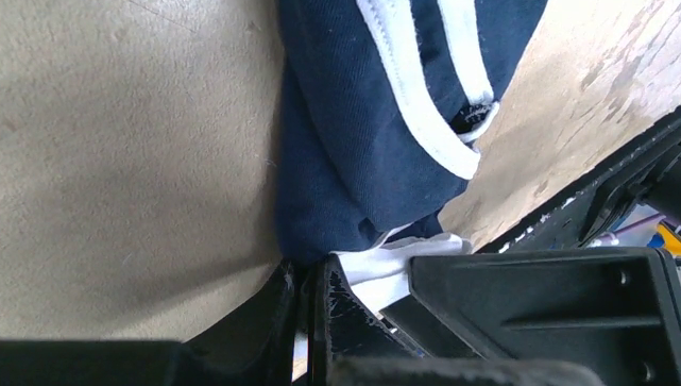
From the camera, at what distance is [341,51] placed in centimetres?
9.7

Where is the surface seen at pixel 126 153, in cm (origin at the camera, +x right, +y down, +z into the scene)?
(-4.4, -0.8, 9.4)

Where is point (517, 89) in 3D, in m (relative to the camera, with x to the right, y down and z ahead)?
(0.071, -0.041, 0.182)

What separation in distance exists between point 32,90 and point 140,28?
21 millimetres

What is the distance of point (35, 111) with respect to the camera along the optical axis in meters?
0.08

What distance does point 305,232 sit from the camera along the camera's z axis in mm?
134

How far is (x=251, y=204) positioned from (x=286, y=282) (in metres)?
0.03

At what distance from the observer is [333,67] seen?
0.325 feet

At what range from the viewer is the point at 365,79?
0.336 ft

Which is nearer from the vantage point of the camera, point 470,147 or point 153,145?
point 153,145

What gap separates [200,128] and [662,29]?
255mm

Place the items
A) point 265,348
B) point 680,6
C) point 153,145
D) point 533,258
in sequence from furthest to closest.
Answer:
1. point 680,6
2. point 533,258
3. point 153,145
4. point 265,348

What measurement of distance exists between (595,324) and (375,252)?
3.05 inches

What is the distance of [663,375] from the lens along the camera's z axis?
14.2cm

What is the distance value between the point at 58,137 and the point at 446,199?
0.364 ft

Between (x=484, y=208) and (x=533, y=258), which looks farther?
(x=484, y=208)

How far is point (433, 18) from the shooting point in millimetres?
108

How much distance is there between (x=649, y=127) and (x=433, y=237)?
283 mm

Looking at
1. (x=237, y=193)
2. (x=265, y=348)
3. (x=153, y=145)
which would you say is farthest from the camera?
(x=237, y=193)

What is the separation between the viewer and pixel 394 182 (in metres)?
0.13

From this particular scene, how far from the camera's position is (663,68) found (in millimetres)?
281

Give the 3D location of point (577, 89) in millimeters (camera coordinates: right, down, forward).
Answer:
(115, -50, 220)
